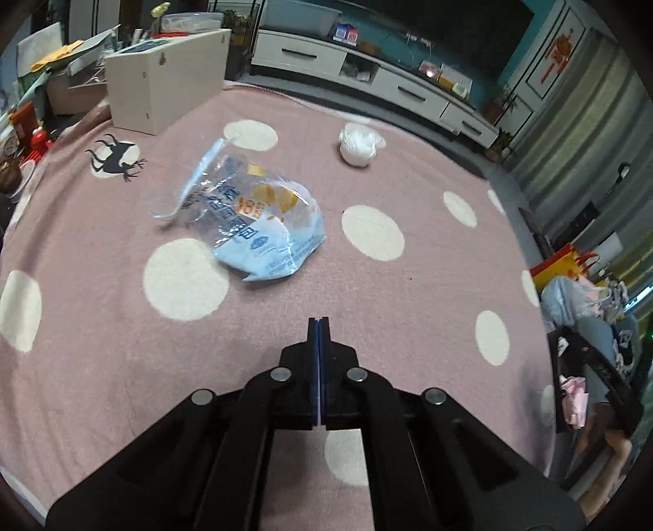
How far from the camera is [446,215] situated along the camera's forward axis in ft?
1.043

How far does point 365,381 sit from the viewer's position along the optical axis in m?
0.075

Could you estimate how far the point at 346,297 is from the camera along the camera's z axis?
20.6 cm

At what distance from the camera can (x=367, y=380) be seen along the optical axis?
75 millimetres

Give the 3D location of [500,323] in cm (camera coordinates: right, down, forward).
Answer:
(23.2, 7.6, 24.8)

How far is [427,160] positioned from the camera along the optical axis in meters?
0.390

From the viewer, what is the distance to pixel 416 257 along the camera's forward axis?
25.4cm

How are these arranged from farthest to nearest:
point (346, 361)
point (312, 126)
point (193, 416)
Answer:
point (312, 126) → point (346, 361) → point (193, 416)

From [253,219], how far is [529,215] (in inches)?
95.19

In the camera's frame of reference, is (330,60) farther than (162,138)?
Yes

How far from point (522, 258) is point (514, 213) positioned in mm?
1667

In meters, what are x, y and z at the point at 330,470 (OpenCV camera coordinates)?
(0.009, 0.139, 0.126)

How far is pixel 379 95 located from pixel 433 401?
6.312 ft

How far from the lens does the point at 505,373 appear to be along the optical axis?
0.698 feet

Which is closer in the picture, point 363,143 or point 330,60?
point 363,143

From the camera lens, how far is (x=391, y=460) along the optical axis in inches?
1.70

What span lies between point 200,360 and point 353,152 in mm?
275

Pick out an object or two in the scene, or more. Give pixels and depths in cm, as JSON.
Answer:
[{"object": "white crumpled paper ball", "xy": [359, 143], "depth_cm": 28.2}]
